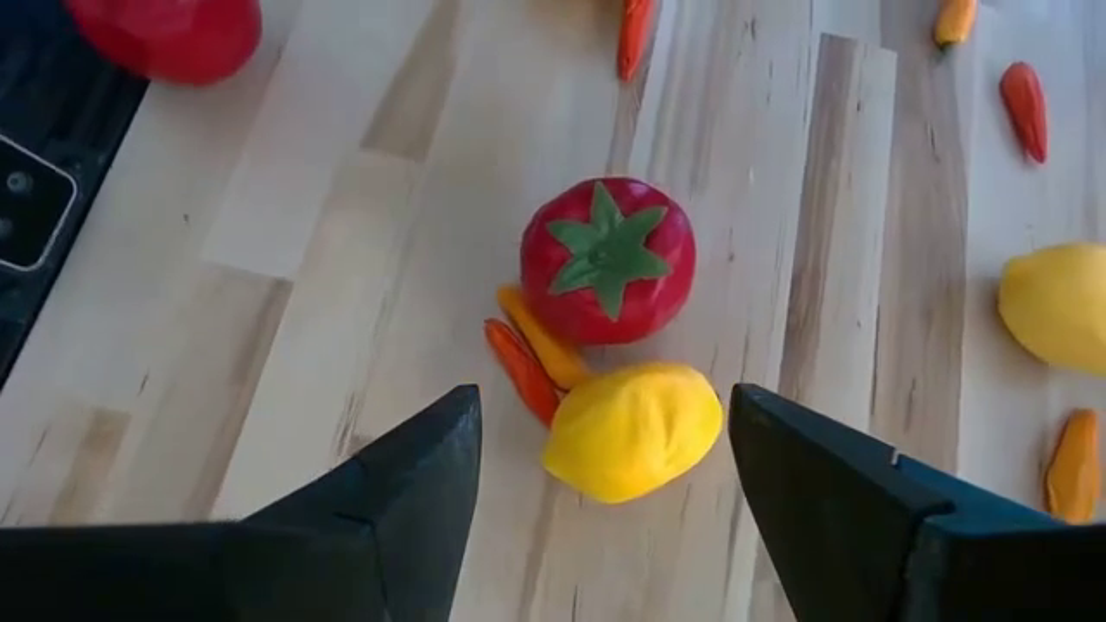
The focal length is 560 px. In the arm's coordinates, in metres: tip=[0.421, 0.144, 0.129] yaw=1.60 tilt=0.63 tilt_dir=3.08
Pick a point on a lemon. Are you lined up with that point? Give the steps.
Lemon: pixel (631, 429)
Spot straight below the gripper: (574, 435)
Error right in the picture ~ 0.019 m
Error up in the picture ~ 0.002 m
Picture right, in the arm's axes = (cos(yaw), sin(yaw)) = (cos(1.60), sin(1.60)) = (-0.029, 1.000)
Picture up, in the arm's axes = (-sin(yaw), cos(yaw)) = (-1.000, -0.029)
Move = error right * picture right + error up * picture up = 0.019 * (-0.029, 1.000) + 0.002 * (-1.000, -0.029) = (-0.003, 0.019) m
New position = tip + move = (0.421, 0.144) + (-0.003, 0.019) = (0.418, 0.163) m
Distance to move = sqrt((-0.003)**2 + 0.019**2) = 0.019 m
Lined up (within 0.02 m)? 0.019 < 0.02, so yes
